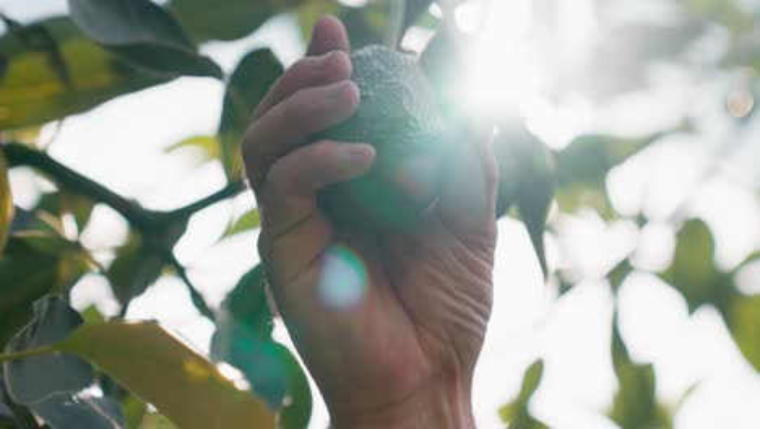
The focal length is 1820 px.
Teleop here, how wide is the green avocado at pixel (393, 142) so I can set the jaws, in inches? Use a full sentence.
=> The real width of the green avocado at pixel (393, 142) is roughly 2.6 inches.
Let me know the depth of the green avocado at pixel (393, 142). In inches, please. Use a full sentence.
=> In this image, the depth of the green avocado at pixel (393, 142) is roughly 36.4 inches.
